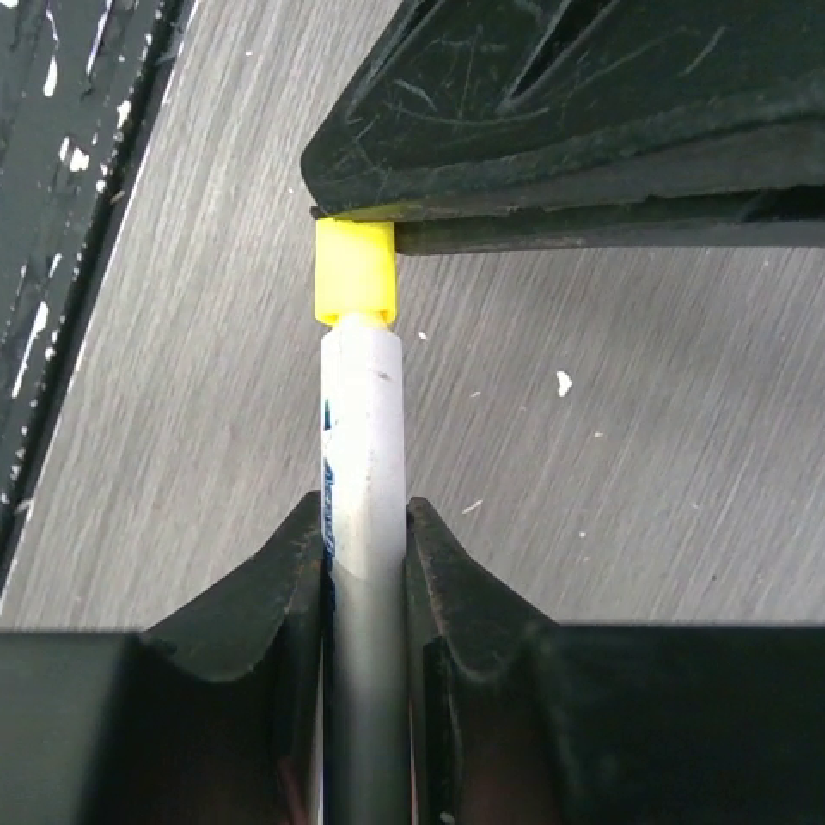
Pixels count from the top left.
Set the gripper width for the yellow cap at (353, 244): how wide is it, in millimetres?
12 mm
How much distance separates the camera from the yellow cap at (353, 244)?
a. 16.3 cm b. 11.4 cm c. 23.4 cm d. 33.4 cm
b
